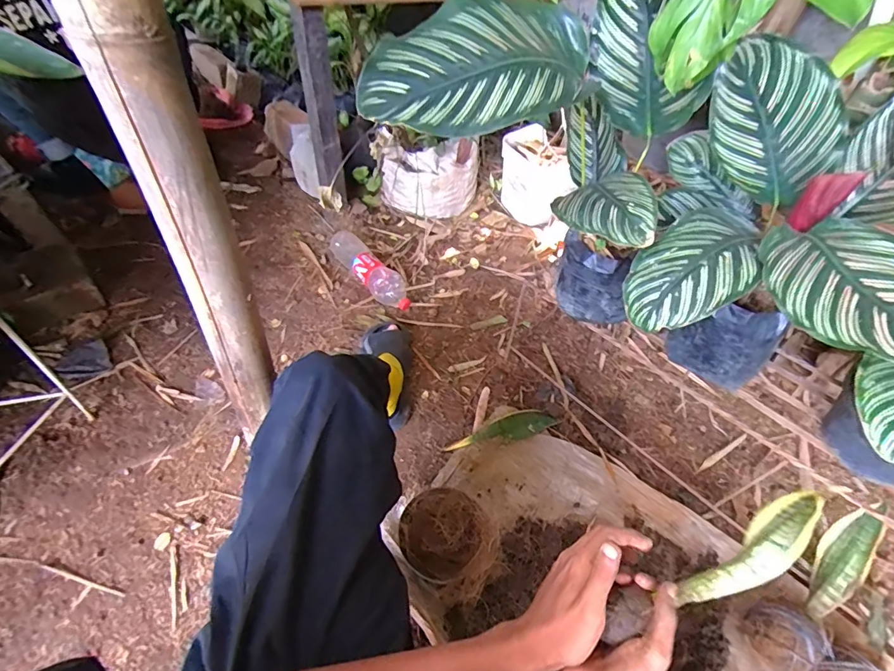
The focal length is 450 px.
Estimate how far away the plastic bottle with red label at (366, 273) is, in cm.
125.1
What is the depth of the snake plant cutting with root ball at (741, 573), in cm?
42.4
